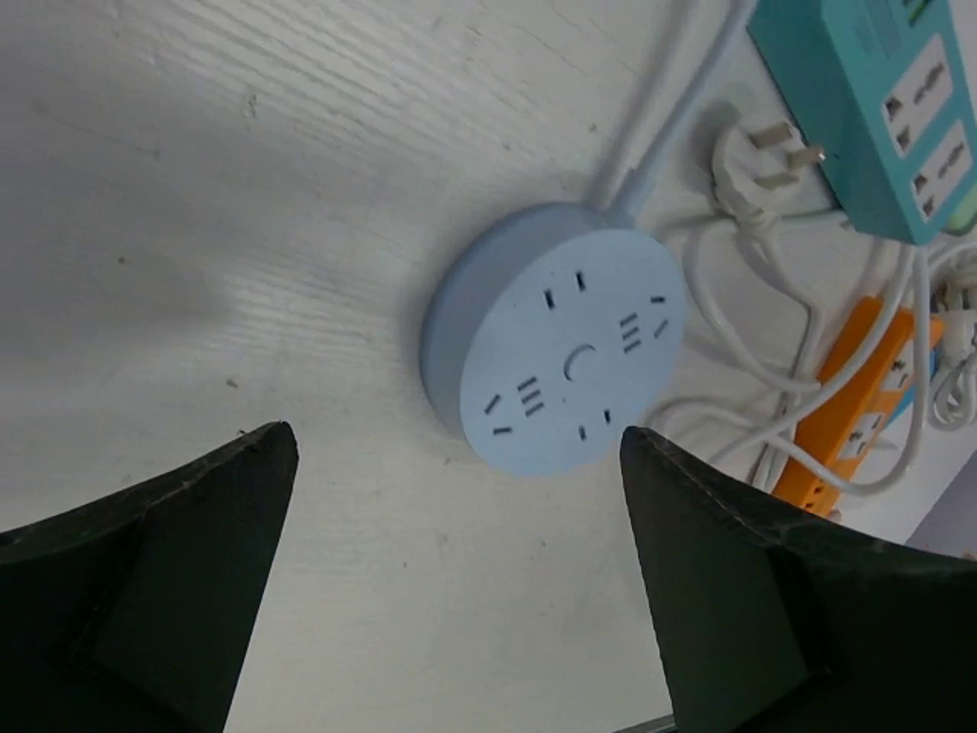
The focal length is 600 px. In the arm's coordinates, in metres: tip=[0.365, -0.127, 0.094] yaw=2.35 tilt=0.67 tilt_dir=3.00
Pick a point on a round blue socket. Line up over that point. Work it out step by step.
Round blue socket: pixel (554, 324)
Spot straight below the gripper: (355, 340)
Error right in the picture ≈ 0.059 m
Error up in the picture ≈ 0.004 m
Picture right, in the arm's axes = (cos(yaw), sin(yaw)) = (cos(2.35), sin(2.35)) = (-0.703, 0.711)
Picture up, in the arm's axes = (-sin(yaw), cos(yaw)) = (-0.711, -0.703)
Move = error right * picture right + error up * picture up = 0.059 * (-0.703, 0.711) + 0.004 * (-0.711, -0.703) = (-0.044, 0.039) m
Goal = tip + move = (0.365, -0.127) + (-0.044, 0.039) = (0.321, -0.088) m
Length of the move = sqrt((-0.044)^2 + 0.039^2) = 0.059 m
Lined up before the move (within 0.02 m)? 0.059 >= 0.02, so no
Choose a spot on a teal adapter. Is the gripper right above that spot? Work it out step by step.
Teal adapter: pixel (866, 72)
Spot straight below the gripper: (355, 340)
Error right in the picture ≈ 0.182 m
Error up in the picture ≈ 0.079 m
Picture right, in the arm's axes = (cos(yaw), sin(yaw)) = (cos(2.35), sin(2.35)) = (-0.703, 0.711)
Picture up, in the arm's axes = (-sin(yaw), cos(yaw)) = (-0.711, -0.703)
Move = error right * picture right + error up * picture up = 0.182 * (-0.703, 0.711) + 0.079 * (-0.711, -0.703) = (-0.184, 0.074) m
Goal = tip + move = (0.365, -0.127) + (-0.184, 0.074) = (0.181, -0.053) m
Length of the move = sqrt((-0.184)^2 + 0.074^2) = 0.198 m
Lined up (within 0.02 m)? 0.198 >= 0.02, so no
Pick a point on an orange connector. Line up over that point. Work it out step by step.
Orange connector: pixel (835, 434)
Spot straight below the gripper: (355, 340)
Error right in the picture ≈ 0.281 m
Error up in the picture ≈ -0.119 m
Picture right, in the arm's axes = (cos(yaw), sin(yaw)) = (cos(2.35), sin(2.35)) = (-0.703, 0.711)
Picture up, in the arm's axes = (-sin(yaw), cos(yaw)) = (-0.711, -0.703)
Move = error right * picture right + error up * picture up = 0.281 * (-0.703, 0.711) + (-0.119) * (-0.711, -0.703) = (-0.113, 0.283) m
Goal = tip + move = (0.365, -0.127) + (-0.113, 0.283) = (0.252, 0.156) m
Length of the move = sqrt((-0.113)^2 + 0.283^2) = 0.305 m
Lined up before the move (within 0.02 m)? 0.305 >= 0.02, so no
